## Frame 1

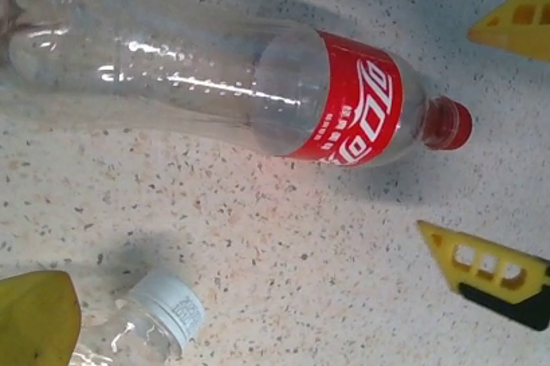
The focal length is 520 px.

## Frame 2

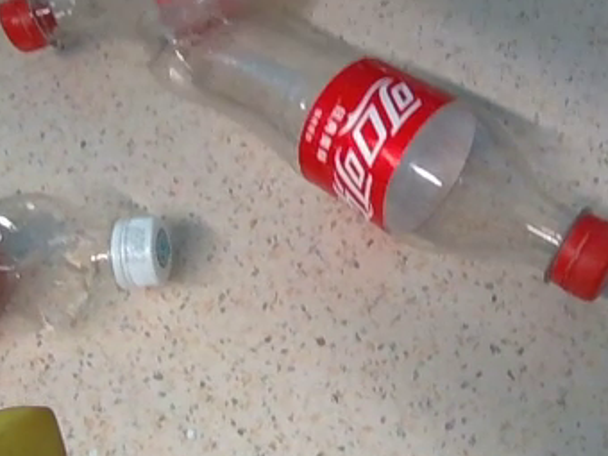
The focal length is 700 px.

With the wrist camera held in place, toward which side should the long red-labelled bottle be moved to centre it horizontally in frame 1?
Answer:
right
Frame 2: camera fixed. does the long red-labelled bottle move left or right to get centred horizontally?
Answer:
left
